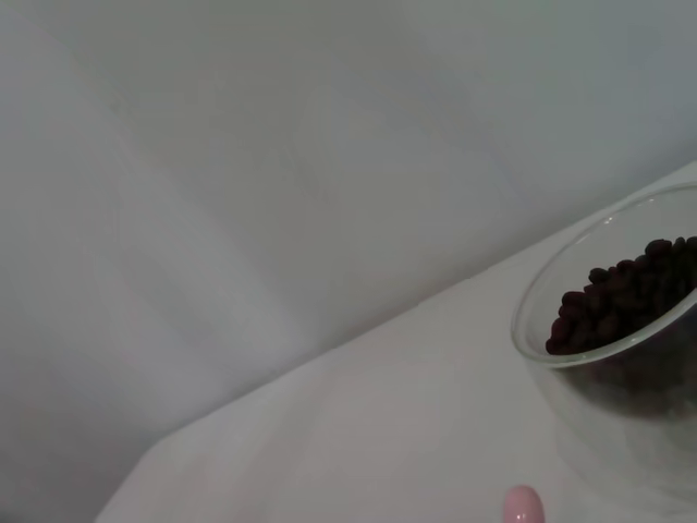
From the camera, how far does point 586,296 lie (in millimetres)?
256

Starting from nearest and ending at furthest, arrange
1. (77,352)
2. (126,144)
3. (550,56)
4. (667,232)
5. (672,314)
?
(672,314) → (667,232) → (550,56) → (126,144) → (77,352)

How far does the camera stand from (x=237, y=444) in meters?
0.652

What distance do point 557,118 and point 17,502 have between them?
106.3 centimetres

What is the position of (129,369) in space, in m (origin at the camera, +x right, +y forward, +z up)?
(-0.271, 0.792, -0.128)

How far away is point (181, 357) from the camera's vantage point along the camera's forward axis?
29.54 inches

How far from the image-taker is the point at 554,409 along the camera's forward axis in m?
0.332

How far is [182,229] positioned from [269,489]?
25.5 centimetres

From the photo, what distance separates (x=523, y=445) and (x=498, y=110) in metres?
0.242

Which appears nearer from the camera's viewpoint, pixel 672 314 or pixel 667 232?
pixel 672 314

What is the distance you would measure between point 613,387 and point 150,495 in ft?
2.123

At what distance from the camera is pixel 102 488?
0.998 m

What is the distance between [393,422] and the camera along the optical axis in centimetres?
44.7

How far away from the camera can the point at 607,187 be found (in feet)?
1.576

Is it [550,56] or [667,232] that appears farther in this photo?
[550,56]

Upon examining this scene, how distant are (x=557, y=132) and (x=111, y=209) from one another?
1.354 ft

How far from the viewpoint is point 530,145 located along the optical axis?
47.7cm

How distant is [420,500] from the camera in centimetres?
35.6

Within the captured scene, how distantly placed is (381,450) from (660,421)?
23.6 cm

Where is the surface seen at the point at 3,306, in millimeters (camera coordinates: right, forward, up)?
(-412, 779, -51)

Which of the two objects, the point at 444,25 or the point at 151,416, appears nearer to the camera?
the point at 444,25

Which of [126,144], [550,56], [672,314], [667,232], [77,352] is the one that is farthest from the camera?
[77,352]

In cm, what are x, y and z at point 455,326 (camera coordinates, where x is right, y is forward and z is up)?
(7.4, 49.1, -4.7)
